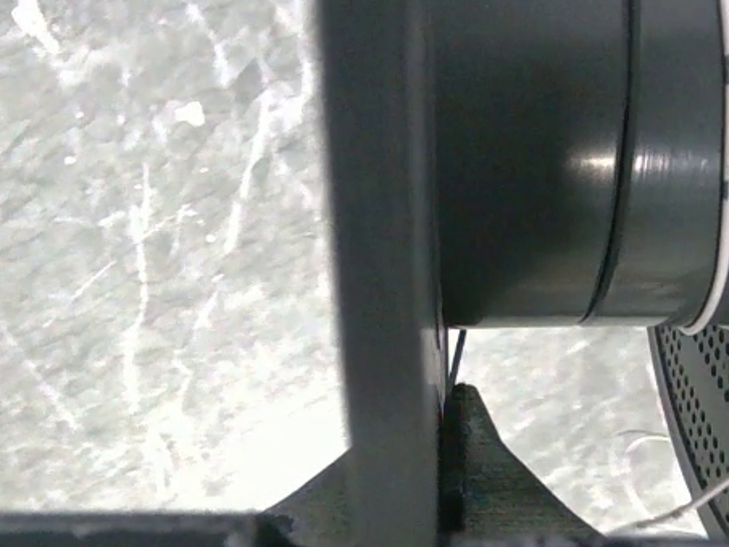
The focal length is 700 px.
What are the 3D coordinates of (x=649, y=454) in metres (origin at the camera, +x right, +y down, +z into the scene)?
(0.176, 0.111, 0.404)

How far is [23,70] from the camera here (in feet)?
1.19

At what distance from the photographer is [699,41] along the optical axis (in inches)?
3.34

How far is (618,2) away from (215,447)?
0.36m

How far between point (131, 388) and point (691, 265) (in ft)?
1.16

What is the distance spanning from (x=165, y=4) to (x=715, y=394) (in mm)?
311

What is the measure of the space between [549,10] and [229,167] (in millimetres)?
299

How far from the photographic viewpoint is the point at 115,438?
40.4 cm

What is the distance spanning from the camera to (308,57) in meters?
0.36

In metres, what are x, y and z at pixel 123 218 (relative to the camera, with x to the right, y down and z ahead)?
(-0.120, -0.027, 0.377)

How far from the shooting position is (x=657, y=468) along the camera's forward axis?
406mm

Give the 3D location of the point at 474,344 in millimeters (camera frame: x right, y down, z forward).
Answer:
(63, 40, 390)

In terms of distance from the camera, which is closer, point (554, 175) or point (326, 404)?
point (554, 175)

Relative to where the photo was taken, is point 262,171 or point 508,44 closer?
point 508,44

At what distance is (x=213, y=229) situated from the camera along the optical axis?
0.38 metres

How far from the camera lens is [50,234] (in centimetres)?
38.0

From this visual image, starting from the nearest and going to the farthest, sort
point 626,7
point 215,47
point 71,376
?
point 626,7, point 215,47, point 71,376

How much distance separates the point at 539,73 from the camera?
0.09m

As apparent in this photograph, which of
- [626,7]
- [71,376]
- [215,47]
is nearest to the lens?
[626,7]

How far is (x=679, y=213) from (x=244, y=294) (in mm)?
313

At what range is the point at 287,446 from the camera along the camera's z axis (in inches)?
15.92

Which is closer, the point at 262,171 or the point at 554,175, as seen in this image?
the point at 554,175

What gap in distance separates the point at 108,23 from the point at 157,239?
0.342 ft
